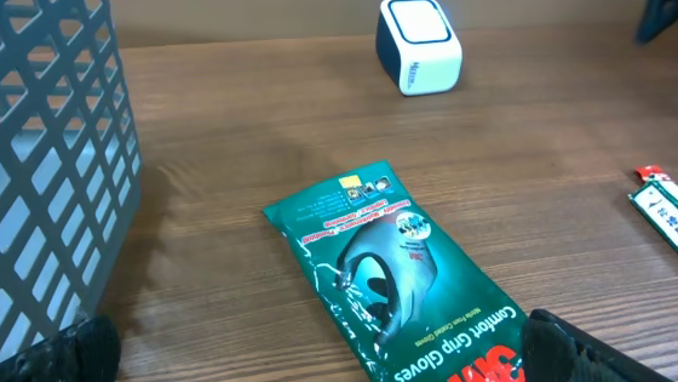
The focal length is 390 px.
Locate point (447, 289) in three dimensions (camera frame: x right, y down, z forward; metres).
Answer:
(0.085, 0.077, 0.313)

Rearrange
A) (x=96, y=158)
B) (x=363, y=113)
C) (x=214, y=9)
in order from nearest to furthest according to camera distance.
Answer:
(x=96, y=158)
(x=363, y=113)
(x=214, y=9)

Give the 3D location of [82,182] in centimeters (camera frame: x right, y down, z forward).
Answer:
(-15.7, -0.5, 23.3)

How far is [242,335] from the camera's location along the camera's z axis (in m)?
0.29

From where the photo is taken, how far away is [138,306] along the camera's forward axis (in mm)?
296

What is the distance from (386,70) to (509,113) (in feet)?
0.57

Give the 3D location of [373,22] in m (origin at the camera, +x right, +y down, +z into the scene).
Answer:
(0.056, -0.279, 0.654)

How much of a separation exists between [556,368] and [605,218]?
1.282ft

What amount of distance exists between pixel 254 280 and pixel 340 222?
0.292ft

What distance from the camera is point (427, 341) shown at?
281 mm

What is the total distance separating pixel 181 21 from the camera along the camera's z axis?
22.92 inches

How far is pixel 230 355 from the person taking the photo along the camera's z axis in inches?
10.90

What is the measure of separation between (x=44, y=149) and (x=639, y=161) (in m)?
0.58

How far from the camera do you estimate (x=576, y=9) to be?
0.73 meters

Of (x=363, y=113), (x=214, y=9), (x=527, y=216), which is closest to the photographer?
(x=527, y=216)

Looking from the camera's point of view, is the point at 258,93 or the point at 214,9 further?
the point at 214,9

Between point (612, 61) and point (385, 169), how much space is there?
50.4cm

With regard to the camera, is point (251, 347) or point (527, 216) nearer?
point (251, 347)

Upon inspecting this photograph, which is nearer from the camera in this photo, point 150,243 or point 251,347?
point 251,347

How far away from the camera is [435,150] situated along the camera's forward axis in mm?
458

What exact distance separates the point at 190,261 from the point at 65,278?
106mm

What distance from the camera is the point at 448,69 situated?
52.2 cm

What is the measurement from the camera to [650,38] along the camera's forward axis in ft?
1.13
